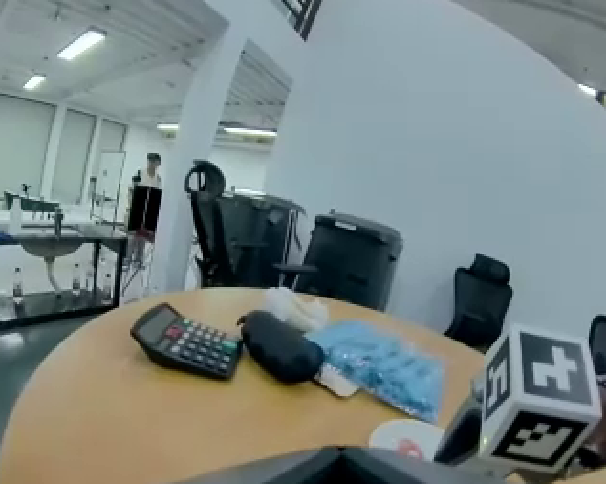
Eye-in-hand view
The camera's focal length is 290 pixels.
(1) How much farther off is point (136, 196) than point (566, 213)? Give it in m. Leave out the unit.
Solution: 1.1
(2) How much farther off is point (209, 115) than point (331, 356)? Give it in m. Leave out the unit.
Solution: 1.8
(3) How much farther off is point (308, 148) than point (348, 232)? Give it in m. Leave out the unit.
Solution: 1.0
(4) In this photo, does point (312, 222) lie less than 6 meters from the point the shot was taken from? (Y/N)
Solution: Y
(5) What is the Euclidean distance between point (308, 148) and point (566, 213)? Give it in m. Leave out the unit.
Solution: 2.2
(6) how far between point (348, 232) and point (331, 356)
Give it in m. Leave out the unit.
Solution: 1.3
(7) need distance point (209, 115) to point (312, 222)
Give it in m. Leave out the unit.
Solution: 1.2
